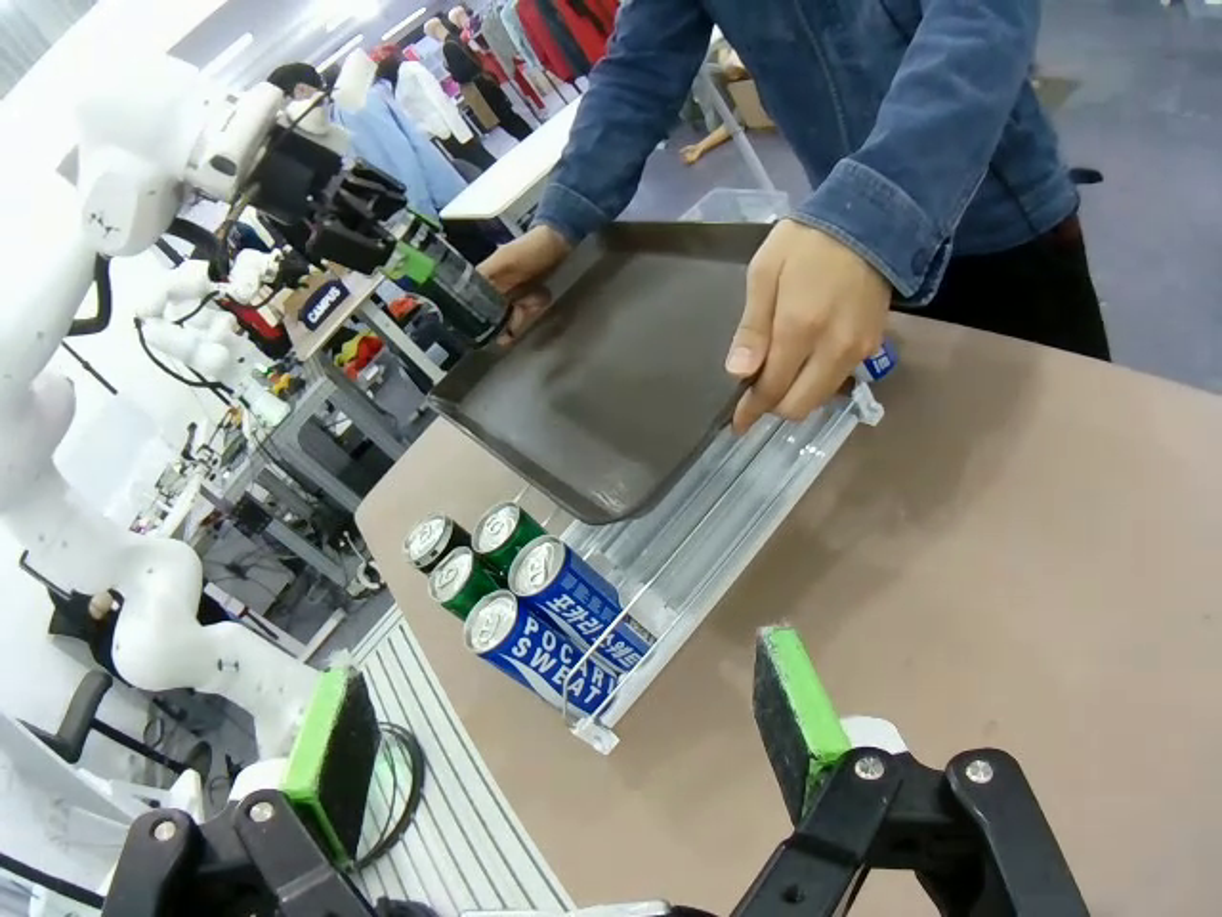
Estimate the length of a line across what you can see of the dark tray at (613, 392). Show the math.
Real span ≈ 28.8 cm
Edges: (517, 472), (763, 226)
Span in pixels = √((763 − 517)² + (472 − 226)²) = 348 px
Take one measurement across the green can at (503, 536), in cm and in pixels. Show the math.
Real span ≈ 5.3 cm
Edges: (481, 561), (525, 513)
Span in pixels = √((525 − 481)² + (561 − 513)²) = 65 px
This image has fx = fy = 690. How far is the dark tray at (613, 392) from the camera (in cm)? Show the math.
Distance = focal length × real span ÷ span in pixels = 690 × 28.8 ÷ 348 = 57.1 cm
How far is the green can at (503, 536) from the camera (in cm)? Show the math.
Distance = focal length × real span ÷ span in pixels = 690 × 5.3 ÷ 65 = 56.3 cm
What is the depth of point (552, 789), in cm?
54.0
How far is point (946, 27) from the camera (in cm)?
39.2
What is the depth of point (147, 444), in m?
2.32
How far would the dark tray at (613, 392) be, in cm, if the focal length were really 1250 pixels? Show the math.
Distance = focal length × real span ÷ span in pixels = 1250 × 28.8 ÷ 348 = 103.4 cm
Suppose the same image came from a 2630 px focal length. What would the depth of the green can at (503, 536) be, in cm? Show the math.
Distance = focal length × real span ÷ span in pixels = 2630 × 5.3 ÷ 65 = 214.4 cm
